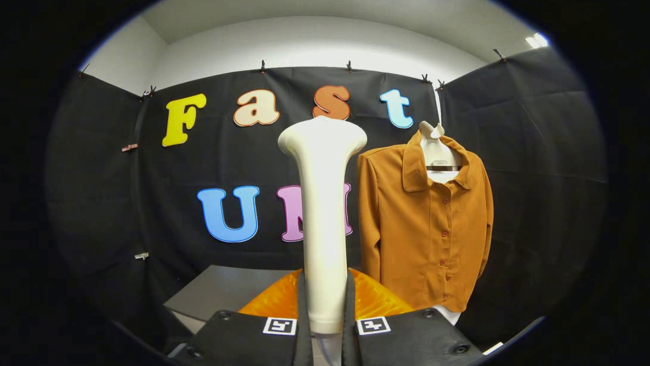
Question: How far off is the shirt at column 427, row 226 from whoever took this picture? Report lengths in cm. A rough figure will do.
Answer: approx. 42 cm

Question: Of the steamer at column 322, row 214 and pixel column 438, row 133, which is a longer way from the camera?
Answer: pixel column 438, row 133

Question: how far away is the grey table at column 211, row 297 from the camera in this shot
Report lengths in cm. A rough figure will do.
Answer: approx. 35 cm

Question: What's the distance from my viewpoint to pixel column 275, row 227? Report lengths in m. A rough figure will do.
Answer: approx. 0.90 m

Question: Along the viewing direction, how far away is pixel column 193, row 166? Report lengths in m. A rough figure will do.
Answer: approx. 0.81 m

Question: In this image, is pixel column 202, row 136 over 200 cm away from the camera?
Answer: no

